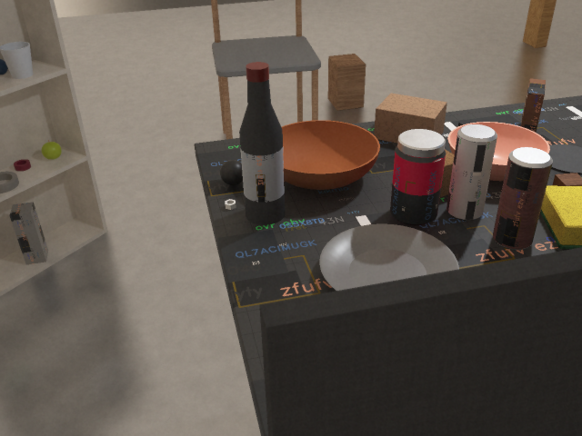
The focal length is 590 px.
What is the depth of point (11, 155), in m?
2.020
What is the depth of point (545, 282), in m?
0.370
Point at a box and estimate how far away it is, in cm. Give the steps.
Pixel: (407, 116)
Opposite edges: (375, 115), (444, 125)
Span in the image = √((444 - 375)² + (125 - 115)²) = 70 px
Actual span ≈ 12.7 cm
Depth = focal length · actual span / span in the image = 590 · 12.7 / 70 = 107.0 cm
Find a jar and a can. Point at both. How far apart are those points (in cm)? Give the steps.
Jar: at (417, 176), depth ≈ 81.3 cm
Can: at (521, 197), depth ≈ 76.0 cm
Gap in the image plane ≈ 12.6 cm
Depth gap = 81.3 - 76.0 = 5.3 cm
Total distance = √(gap in the image plane² + depth gap²) = √(12.6² + 5.3²) = 13.7 cm
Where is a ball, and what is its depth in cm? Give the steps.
Pixel: (231, 173)
Opposite edges: (231, 160), (231, 184)
Span in the image = 184 - 160 = 24 px
Actual span ≈ 3.9 cm
Depth = focal length · actual span / span in the image = 590 · 3.9 / 24 = 95.9 cm
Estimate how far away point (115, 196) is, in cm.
248.5
